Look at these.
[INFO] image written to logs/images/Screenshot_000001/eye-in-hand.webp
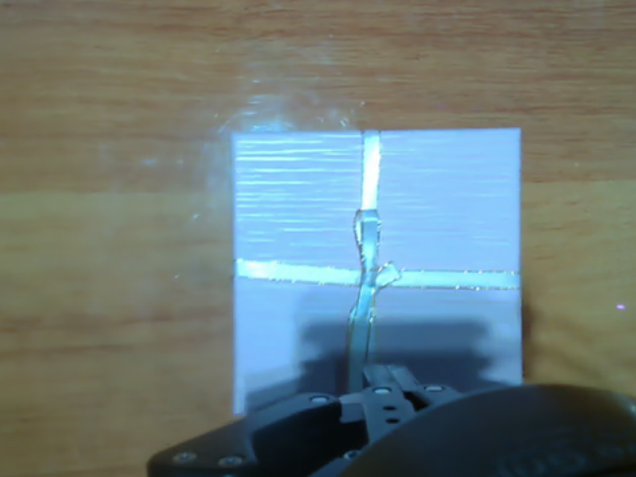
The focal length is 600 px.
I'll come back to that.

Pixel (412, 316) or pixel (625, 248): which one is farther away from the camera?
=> pixel (625, 248)
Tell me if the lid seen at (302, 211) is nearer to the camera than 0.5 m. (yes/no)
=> Yes
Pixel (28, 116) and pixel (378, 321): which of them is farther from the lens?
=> pixel (28, 116)
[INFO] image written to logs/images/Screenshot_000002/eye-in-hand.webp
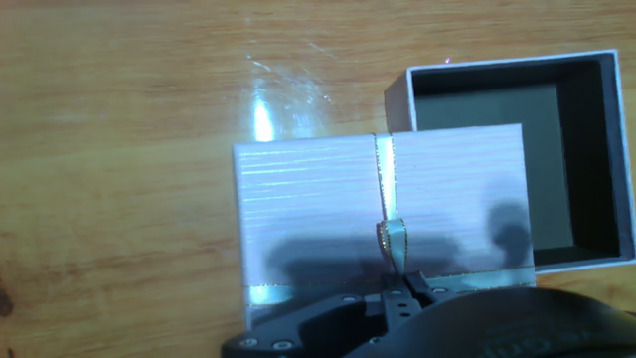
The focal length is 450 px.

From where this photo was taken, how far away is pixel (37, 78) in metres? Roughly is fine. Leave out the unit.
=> 0.34
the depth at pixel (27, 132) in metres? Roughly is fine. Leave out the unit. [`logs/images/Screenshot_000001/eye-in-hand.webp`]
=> 0.38
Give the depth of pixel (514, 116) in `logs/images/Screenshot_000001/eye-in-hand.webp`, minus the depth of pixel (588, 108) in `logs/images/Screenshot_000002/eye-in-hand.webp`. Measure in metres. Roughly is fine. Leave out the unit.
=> 0.06
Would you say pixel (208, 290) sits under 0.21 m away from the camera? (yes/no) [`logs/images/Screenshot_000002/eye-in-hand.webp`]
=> No
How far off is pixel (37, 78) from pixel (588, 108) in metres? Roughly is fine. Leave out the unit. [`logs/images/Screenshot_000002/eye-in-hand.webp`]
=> 0.42
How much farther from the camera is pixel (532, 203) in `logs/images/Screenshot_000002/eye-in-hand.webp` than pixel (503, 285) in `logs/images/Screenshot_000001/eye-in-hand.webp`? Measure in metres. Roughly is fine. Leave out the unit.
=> 0.05
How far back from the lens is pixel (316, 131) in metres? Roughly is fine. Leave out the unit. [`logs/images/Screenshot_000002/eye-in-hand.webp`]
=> 0.36
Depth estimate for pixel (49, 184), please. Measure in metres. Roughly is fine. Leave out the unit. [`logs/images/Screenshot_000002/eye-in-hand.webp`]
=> 0.34
